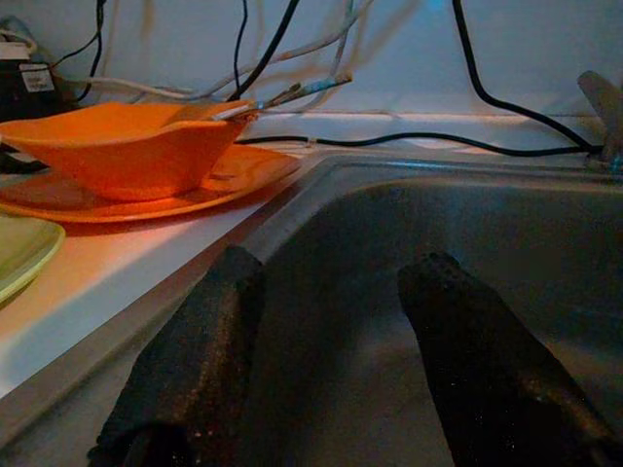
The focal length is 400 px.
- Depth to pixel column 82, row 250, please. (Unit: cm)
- approx. 22.4 centimetres
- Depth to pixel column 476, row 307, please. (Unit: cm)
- approx. 7.4 centimetres
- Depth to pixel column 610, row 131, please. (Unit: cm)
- approx. 30.0 centimetres
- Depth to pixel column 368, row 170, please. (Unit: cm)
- approx. 35.6 centimetres
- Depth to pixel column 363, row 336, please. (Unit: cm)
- approx. 34.5 centimetres
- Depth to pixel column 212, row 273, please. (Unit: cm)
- approx. 8.1 centimetres
